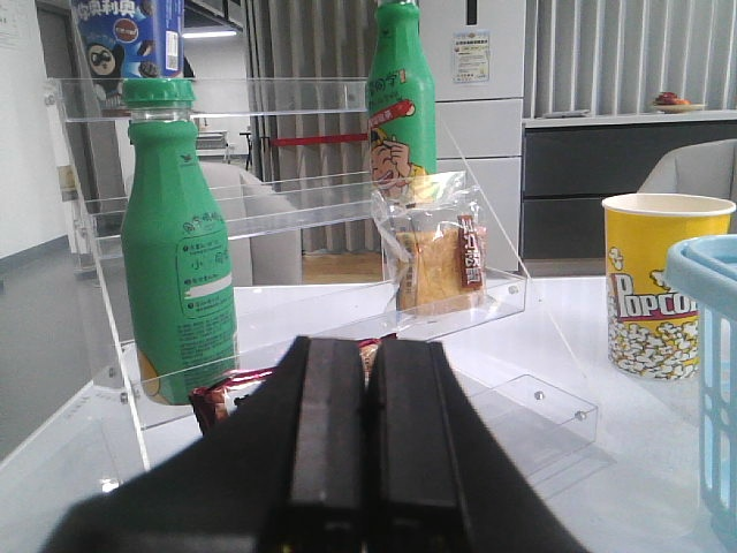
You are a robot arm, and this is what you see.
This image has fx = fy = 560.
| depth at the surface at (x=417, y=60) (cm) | 50.6 |
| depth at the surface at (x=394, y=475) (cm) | 7.4 |
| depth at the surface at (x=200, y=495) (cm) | 6.5 |
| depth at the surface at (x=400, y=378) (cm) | 9.8 |
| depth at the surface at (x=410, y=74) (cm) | 50.0 |
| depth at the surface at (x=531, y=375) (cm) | 60.8 |
